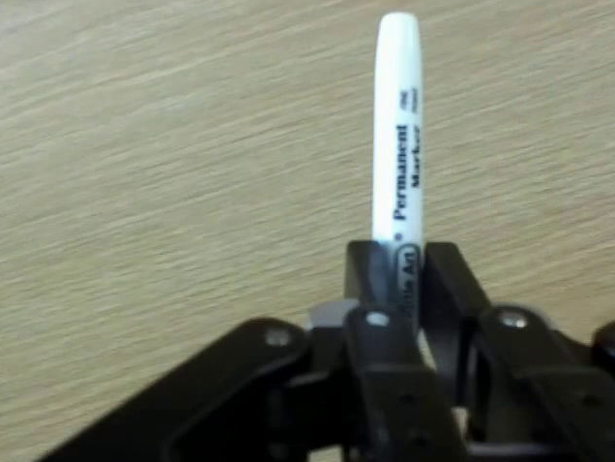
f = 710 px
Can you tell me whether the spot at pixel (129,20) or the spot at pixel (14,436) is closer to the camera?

spot at pixel (129,20)

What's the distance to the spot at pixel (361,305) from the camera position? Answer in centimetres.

13.6

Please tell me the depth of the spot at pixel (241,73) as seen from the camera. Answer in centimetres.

28.5

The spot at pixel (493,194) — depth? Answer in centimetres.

29.9

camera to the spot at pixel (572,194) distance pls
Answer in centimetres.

29.8

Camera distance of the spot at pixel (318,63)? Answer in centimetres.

28.3

